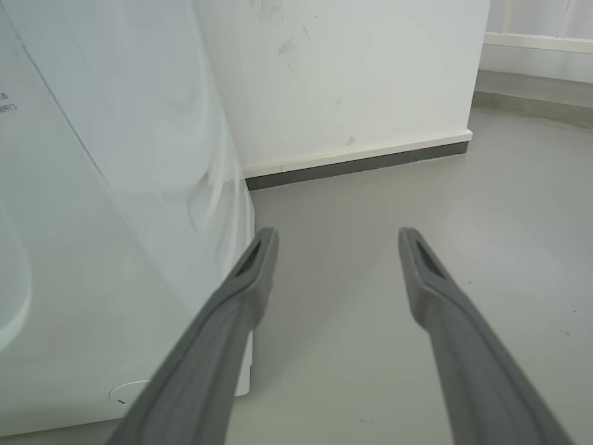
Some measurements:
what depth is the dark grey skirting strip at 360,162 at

91.9 centimetres

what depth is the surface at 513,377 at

5.9 centimetres

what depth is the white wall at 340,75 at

76.1 centimetres

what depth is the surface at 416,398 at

45.0 centimetres

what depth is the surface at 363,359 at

51.4 centimetres

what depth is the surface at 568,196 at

71.0 centimetres

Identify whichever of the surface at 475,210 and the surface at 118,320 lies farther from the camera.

the surface at 475,210

